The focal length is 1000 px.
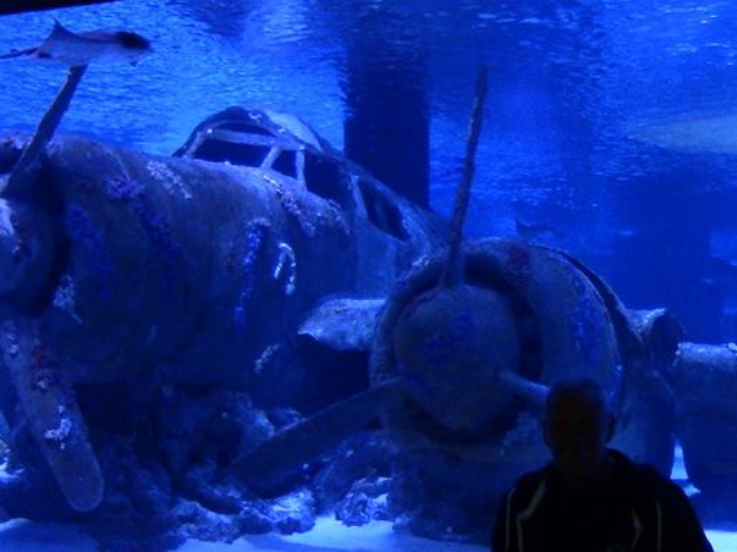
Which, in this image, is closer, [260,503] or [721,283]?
[260,503]

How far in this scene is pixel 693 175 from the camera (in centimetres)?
2199

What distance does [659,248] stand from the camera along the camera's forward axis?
91.0 ft

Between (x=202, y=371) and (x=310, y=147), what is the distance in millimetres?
3257

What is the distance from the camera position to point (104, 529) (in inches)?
290

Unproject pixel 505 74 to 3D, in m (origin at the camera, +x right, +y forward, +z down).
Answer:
(2.14, 15.61, -3.15)

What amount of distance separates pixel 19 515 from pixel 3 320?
175 centimetres

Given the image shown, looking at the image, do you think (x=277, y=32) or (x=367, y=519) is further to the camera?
(x=277, y=32)

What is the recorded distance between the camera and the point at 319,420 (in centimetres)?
758

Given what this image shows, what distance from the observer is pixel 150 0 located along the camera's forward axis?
13.0 m

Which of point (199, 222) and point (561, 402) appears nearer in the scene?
point (561, 402)

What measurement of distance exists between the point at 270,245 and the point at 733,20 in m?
7.70

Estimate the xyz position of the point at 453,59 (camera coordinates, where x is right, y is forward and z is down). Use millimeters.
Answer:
(1228, 14457, -3122)

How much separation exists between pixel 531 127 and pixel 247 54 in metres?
6.40

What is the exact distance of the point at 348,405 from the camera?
7504mm

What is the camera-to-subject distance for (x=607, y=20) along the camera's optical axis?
515 inches

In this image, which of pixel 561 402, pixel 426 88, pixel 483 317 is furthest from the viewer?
pixel 426 88

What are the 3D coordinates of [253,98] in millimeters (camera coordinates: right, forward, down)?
(-2108, 18320, -3241)

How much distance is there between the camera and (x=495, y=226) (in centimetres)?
3420

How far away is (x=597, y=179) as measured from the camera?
2384 centimetres

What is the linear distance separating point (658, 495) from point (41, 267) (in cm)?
575

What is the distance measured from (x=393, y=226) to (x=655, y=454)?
4.05m

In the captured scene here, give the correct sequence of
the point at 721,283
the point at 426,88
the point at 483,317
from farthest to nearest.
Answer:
the point at 721,283 → the point at 426,88 → the point at 483,317
